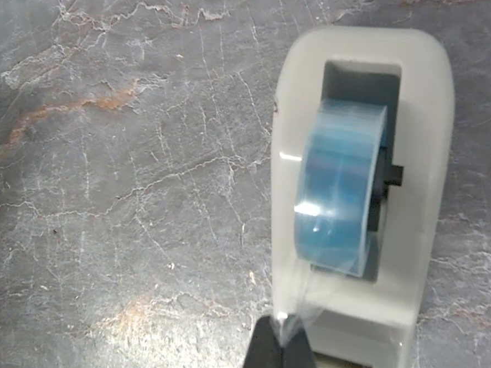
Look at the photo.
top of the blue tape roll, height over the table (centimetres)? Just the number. 6.4
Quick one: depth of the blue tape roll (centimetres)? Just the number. 9.9
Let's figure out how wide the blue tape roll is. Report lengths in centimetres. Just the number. 1.9
